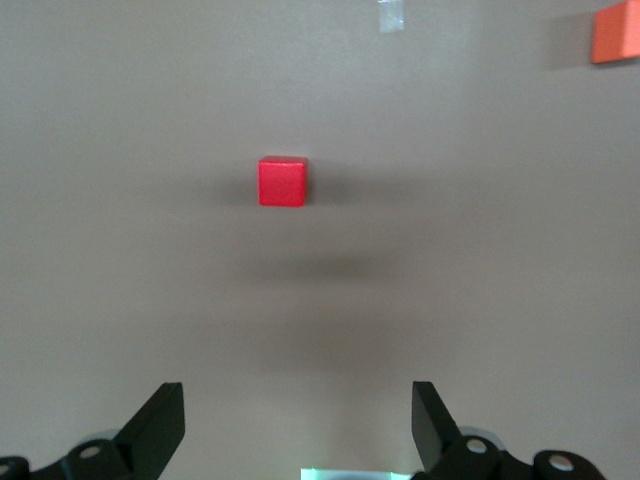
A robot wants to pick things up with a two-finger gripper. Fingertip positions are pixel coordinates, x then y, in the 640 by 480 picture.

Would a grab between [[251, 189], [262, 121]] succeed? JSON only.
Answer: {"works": false, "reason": "slips"}

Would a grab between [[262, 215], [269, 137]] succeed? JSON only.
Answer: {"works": true}

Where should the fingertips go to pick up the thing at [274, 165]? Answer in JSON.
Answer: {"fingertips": [[254, 177], [314, 180]]}

